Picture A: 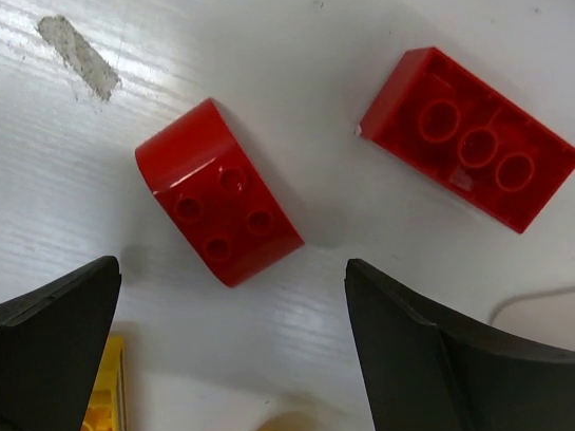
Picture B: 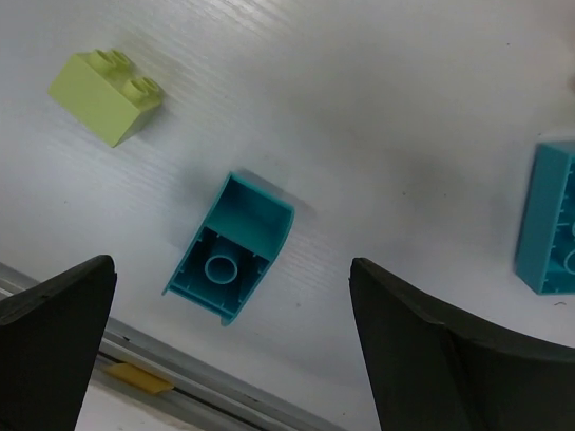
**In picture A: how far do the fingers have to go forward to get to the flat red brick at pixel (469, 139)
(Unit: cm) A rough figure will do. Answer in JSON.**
{"answer_cm": 2}

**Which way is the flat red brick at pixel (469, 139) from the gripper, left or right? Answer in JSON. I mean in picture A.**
{"answer": "right"}

